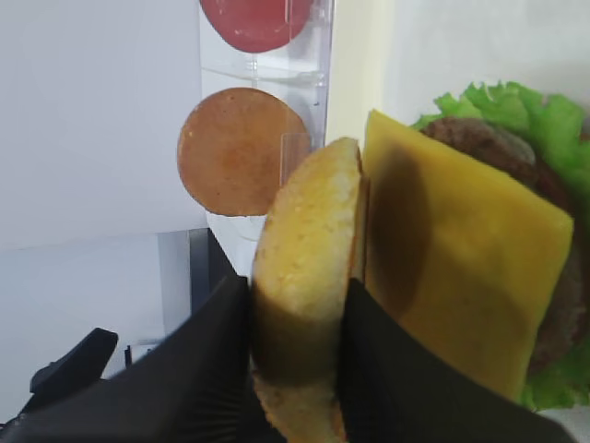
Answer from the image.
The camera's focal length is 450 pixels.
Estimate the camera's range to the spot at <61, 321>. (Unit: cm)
Its depth is about 133.9 centimetres.

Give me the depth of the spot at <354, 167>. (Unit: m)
I'd estimate 0.125 metres.

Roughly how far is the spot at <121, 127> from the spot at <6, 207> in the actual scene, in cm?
My estimate is 20.2 centimetres.

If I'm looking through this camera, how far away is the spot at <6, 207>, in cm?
Looks like 67.5 centimetres.

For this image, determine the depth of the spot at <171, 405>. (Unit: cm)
Maybe 6.0 centimetres.

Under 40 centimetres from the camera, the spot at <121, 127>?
no

